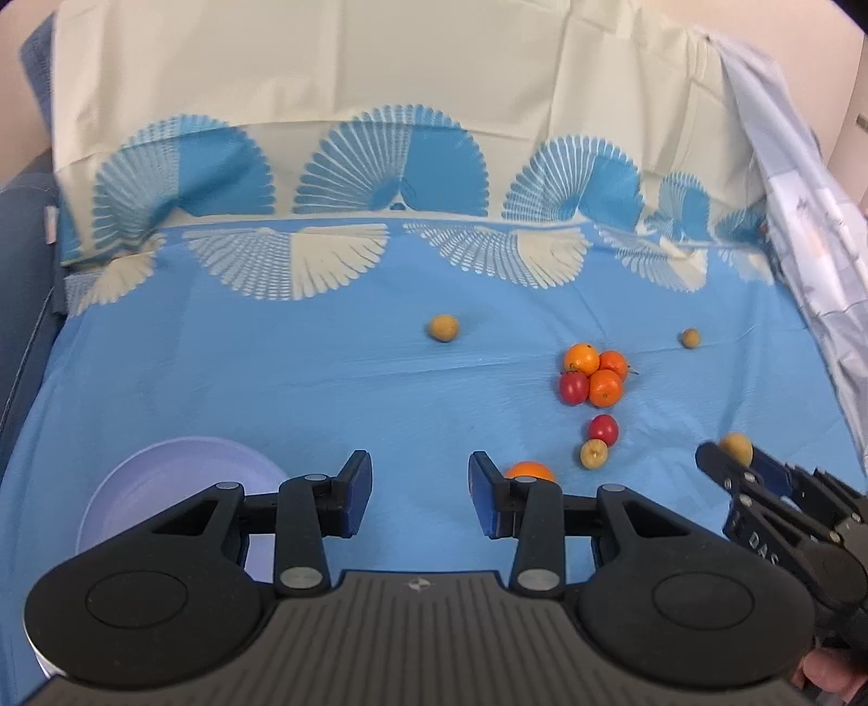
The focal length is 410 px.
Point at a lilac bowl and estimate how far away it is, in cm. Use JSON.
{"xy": [179, 483], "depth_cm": 25.9}
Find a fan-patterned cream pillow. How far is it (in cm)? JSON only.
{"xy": [379, 109], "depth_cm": 42.5}
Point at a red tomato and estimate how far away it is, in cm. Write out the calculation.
Position in the image: (573, 387)
Edges: (574, 371), (574, 405)
Size in pixels = 405 - 371 = 34 px
Real size: about 3.3 cm
Depth = focal length * real size / size in pixels = 410 * 3.3 / 34 = 39.8 cm
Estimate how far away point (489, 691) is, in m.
0.038
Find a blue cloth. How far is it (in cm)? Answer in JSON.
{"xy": [270, 380], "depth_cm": 34.5}
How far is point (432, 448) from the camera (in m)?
0.326
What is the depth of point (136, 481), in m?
0.246
